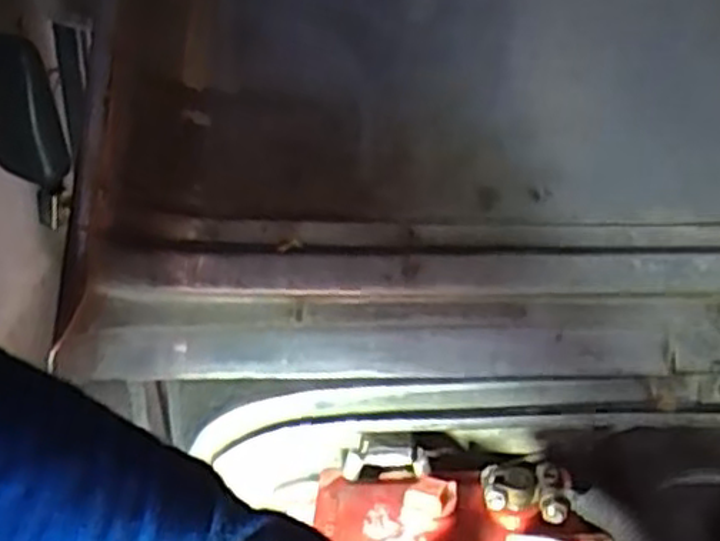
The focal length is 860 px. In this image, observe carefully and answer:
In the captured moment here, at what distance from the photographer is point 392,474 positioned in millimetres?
600

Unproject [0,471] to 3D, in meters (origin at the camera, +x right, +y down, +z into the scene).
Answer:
(-0.114, 0.063, 0.283)

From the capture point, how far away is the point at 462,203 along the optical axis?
0.619 metres

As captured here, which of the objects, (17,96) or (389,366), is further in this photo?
(17,96)

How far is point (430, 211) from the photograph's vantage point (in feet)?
2.024

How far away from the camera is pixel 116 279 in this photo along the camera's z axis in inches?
20.74

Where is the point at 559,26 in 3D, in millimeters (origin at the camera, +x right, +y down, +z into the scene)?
(153, -188, 642)

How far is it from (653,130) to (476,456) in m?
0.277

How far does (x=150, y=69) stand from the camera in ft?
1.943

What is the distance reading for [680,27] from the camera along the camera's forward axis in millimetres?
644

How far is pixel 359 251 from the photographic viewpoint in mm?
606

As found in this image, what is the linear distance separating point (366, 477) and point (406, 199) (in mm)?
196

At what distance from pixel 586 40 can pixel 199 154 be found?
0.306 m

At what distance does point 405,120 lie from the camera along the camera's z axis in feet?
2.123

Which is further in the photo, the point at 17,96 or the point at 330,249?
the point at 17,96

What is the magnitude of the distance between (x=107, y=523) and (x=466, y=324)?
359mm

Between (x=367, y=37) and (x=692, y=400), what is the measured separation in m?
0.353

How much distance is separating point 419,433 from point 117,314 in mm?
223

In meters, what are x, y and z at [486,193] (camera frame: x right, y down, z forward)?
(0.092, -0.056, 0.620)

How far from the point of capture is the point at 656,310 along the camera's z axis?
23.49 inches
